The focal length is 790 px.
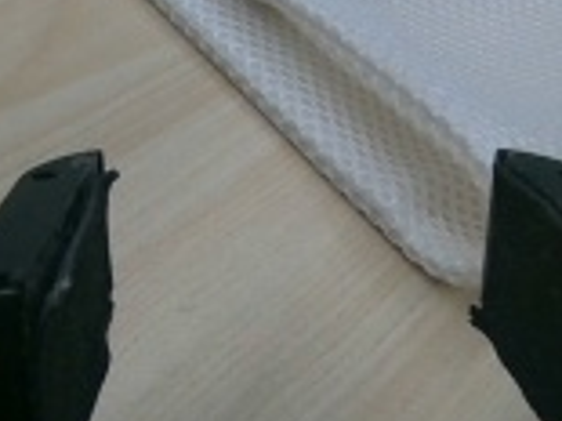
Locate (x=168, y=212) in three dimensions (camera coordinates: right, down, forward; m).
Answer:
(-0.026, 0.000, 0.179)

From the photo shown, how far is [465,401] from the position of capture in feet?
0.546

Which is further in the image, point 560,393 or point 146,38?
point 146,38

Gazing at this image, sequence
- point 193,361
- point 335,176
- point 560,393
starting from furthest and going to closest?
point 335,176
point 193,361
point 560,393

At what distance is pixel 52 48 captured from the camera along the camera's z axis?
0.657 feet

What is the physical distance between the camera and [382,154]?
0.199 meters

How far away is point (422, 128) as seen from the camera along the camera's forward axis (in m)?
0.198

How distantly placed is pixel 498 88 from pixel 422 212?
5.4cm

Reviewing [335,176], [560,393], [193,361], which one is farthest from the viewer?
[335,176]

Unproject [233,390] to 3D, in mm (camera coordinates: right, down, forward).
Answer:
(-10, 35, 158)

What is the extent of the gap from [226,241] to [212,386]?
0.034m

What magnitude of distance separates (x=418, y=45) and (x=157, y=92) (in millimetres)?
77

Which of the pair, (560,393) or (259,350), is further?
(259,350)

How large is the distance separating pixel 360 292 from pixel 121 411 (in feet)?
0.190

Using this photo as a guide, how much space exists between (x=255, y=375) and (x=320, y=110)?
75 mm

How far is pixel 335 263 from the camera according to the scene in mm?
180

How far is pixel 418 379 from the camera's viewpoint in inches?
6.59

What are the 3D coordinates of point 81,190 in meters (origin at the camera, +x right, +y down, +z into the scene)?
(-0.023, -0.002, 0.088)

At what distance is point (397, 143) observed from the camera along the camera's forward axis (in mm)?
202

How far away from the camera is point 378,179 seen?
19.4cm

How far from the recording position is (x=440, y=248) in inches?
7.21

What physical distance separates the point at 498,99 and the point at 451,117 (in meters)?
0.031

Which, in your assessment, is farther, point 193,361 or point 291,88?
point 291,88
